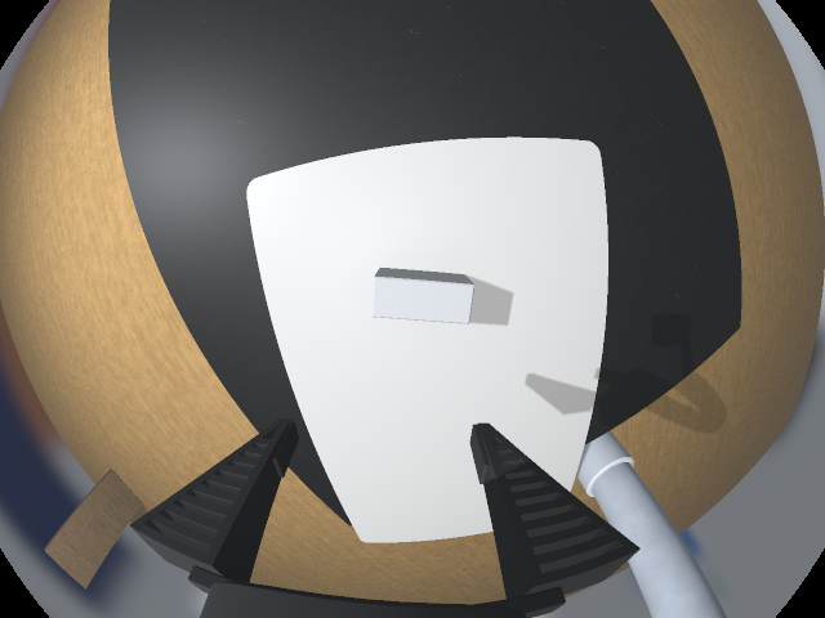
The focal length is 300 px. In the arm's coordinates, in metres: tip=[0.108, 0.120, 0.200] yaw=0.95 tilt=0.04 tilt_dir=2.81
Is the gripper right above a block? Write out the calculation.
Block: at (422, 295)
Where the gripper would land: (397, 315)
Offset right in the picture ~ 0.020 m
Offset up in the picture ~ 0.030 m
Picture right, in the arm's axes = (cos(yaw), sin(yaw)) = (cos(0.95), sin(0.95)) = (0.582, 0.813)
Picture up, in the arm's axes = (-sin(yaw), cos(yaw)) = (-0.813, 0.582)
Move = offset right * picture right + offset up * picture up = 0.020 * (0.582, 0.813) + 0.030 * (-0.813, 0.582) = (-0.013, 0.034) m
Target = tip + move = (0.108, 0.120) + (-0.013, 0.034) = (0.095, 0.154) m
Distance to move = sqrt((-0.013)**2 + 0.034**2) = 0.036 m
Lined up (within 0.02 m)? 0.036 >= 0.02, so no
